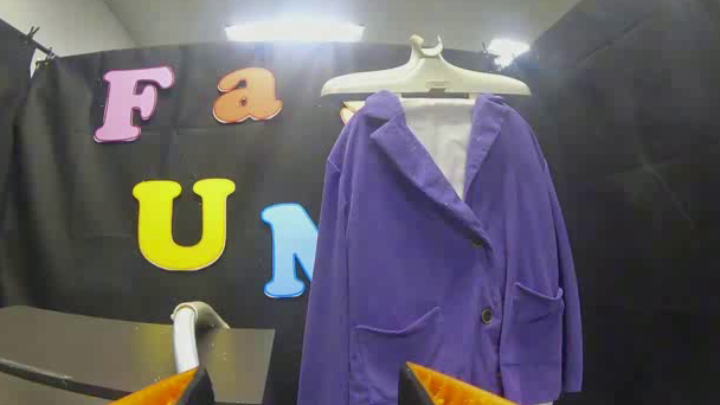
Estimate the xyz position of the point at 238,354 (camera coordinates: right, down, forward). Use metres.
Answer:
(-0.150, 0.226, 0.446)

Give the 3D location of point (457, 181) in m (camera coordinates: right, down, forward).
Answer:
(0.150, -0.036, 0.578)

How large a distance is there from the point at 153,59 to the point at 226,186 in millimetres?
590

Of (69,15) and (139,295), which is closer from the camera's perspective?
(139,295)

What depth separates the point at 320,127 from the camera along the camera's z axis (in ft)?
3.88

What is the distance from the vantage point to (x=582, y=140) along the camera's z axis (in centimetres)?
100.4

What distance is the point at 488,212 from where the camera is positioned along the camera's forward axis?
561mm

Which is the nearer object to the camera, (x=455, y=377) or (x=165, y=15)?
(x=455, y=377)

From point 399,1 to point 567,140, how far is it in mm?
1964

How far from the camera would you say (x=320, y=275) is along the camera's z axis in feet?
1.80

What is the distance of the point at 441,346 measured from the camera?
504mm

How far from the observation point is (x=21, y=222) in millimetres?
838

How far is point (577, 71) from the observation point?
39.29 inches

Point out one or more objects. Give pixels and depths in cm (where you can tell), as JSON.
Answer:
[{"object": "purple jacket", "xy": [441, 275], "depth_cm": 52.9}, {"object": "dark-topped desk", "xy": [92, 353], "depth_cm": 36.8}, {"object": "pale hanger", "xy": [426, 77]}]

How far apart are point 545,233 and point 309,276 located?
26.81 inches

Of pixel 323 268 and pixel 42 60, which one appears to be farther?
pixel 42 60

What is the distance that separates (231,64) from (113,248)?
784 mm

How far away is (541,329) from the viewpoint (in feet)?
1.68
